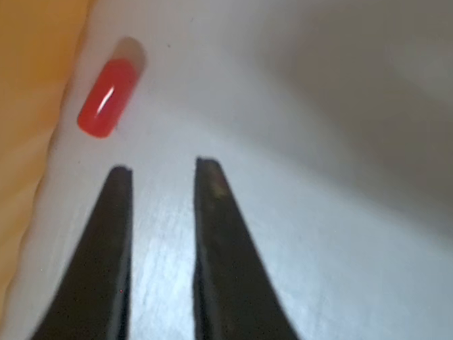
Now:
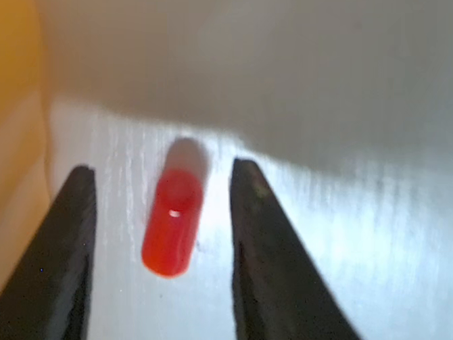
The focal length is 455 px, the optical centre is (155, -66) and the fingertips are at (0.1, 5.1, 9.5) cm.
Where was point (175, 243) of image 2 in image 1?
[106, 114]
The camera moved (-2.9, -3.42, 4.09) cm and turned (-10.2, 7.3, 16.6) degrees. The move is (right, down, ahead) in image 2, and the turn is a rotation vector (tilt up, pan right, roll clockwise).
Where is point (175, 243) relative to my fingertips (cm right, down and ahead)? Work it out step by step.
Same point in image 1: (106, 114)
Lens distortion: small
Corrected for the turn = (106, 114) rotated by (10.2, -7.3, -16.6) degrees = (92, 43)
Disparity in y = 43 - 243 = -200 px
Pixels from centre = 43 - (-66) = 109 px
Depth = (focal length * move down - pixels from centre * move ahead) / disparity = (455 * (-3.42) - 109 * 4.09) / (-200) = (-1556.1 - 445.81) / (-200) = -2001.91 / (-200) = 10.0 cm
Right of the camera ~ 0.4 cm
Down from the camera ~ 6.3 cm
From the fingertips = (right, down, depth) - fingertips = (0.4, 6.3, 10.0) - (0.1, 5.1, 9.5) = (0.3, 1.2, 0.5) cm
Between the fingers? maybe
